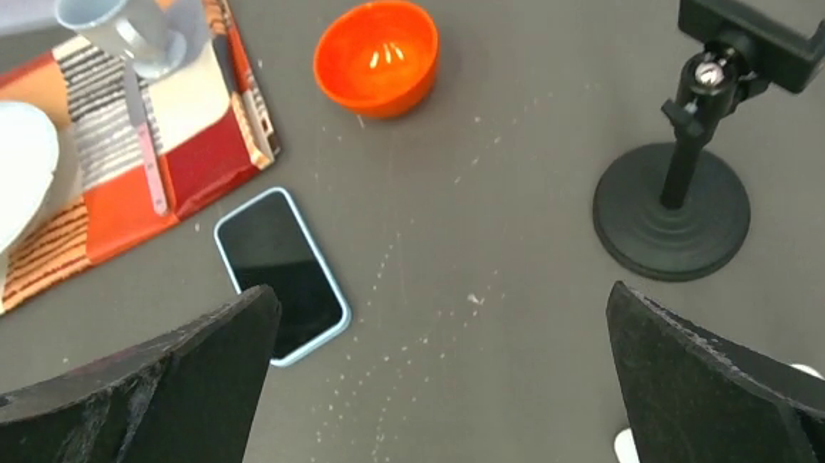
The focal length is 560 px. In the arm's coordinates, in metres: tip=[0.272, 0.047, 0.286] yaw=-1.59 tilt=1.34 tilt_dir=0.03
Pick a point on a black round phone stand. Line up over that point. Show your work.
Black round phone stand: at (681, 244)
Where the gripper would land: (532, 420)
Gap right in the picture ≈ 0.116 m
Gap up in the picture ≈ 0.115 m
Picture right, in the arm's axes = (cos(yaw), sin(yaw)) = (cos(-1.59), sin(-1.59)) = (-0.019, -1.000)
Picture up, in the arm's axes = (-sin(yaw), cos(yaw)) = (1.000, -0.019)
Move = gap right × picture right + gap up × picture up = 0.116 × (-0.019, -1.000) + 0.115 × (1.000, -0.019) = (0.113, -0.118) m
Target = tip + move = (0.272, 0.047) + (0.113, -0.118) = (0.385, -0.071) m
Distance to move = √(0.113² + (-0.118)²) = 0.163 m
Lined up already (within 0.02 m)? 0.163 ≥ 0.02, so no
